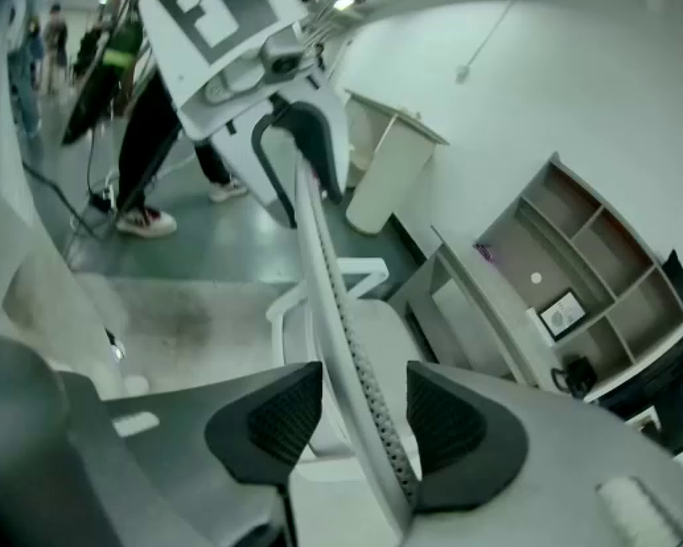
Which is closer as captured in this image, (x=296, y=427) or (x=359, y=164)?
(x=296, y=427)

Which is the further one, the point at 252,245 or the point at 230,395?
the point at 252,245

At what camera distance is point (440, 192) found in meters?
1.181

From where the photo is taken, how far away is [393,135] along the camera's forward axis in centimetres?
92.9

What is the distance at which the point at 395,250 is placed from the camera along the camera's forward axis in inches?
53.58

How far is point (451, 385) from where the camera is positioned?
0.231 ft

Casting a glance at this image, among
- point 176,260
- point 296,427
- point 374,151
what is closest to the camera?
point 296,427

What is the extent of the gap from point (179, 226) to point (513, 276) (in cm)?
165.9

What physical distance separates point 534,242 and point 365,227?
98.9 centimetres

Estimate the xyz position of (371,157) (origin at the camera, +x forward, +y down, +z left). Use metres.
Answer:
(1.468, -0.944, -0.236)

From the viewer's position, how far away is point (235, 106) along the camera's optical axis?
0.322ft

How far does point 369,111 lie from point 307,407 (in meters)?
1.781

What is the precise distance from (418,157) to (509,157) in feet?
1.701

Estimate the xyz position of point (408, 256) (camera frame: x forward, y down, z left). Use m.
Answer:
(1.365, -0.116, -0.478)

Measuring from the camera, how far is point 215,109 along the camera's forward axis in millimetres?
95

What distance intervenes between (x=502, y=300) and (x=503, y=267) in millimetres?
339

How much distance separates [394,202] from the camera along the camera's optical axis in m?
1.210

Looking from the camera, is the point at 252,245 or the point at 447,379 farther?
the point at 252,245

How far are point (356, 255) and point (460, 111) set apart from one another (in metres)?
1.237

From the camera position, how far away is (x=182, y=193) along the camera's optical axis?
94.3 cm

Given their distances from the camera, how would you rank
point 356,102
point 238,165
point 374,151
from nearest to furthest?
point 238,165, point 356,102, point 374,151

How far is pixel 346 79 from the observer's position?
7.921ft

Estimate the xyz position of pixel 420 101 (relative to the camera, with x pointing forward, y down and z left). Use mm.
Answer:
(1256, -1443, -635)
